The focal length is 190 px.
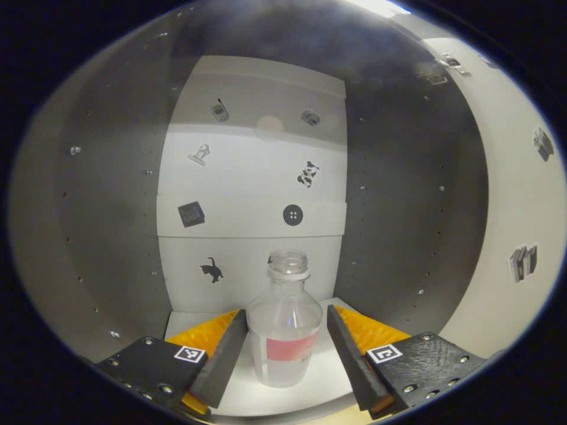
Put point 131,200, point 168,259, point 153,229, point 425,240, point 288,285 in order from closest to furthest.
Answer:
point 288,285 → point 131,200 → point 425,240 → point 153,229 → point 168,259

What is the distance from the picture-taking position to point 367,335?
86mm

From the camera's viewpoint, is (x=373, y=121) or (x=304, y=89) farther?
(x=304, y=89)

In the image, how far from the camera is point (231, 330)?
102mm

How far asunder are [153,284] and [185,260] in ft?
0.259

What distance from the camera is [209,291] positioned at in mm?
301

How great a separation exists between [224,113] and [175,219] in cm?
23.0

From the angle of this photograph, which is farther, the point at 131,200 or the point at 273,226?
the point at 273,226

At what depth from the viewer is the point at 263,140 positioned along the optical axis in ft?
1.039

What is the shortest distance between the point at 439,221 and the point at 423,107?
19.2 centimetres

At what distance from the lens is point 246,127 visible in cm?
30.5

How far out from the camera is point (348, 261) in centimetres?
36.0

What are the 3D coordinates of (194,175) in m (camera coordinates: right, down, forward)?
(-0.148, -0.069, 0.281)

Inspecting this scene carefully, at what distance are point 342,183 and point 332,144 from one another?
3.78 inches

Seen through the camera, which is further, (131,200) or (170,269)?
(170,269)

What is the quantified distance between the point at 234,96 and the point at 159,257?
0.359 meters

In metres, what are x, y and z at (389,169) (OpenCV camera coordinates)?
(0.173, -0.082, 0.267)

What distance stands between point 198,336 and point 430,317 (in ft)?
0.917

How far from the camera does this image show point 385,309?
0.816 feet

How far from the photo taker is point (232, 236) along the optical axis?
0.307 m

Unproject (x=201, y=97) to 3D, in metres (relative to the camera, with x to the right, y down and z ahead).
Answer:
(-0.157, -0.248, 0.271)

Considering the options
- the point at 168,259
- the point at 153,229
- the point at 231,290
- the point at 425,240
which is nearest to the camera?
the point at 425,240

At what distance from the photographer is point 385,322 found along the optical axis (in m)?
0.239
